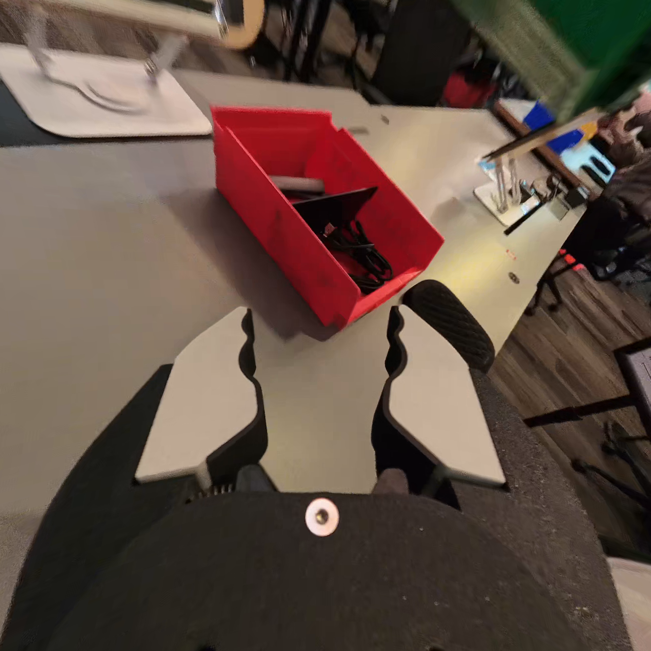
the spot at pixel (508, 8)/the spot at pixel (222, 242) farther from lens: the spot at pixel (222, 242)
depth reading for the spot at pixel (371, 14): 205.4 cm
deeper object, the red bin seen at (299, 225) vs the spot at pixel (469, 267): the spot at pixel (469, 267)
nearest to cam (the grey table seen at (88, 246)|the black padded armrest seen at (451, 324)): the grey table
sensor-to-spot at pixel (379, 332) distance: 40.9 cm
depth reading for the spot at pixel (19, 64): 35.1 cm
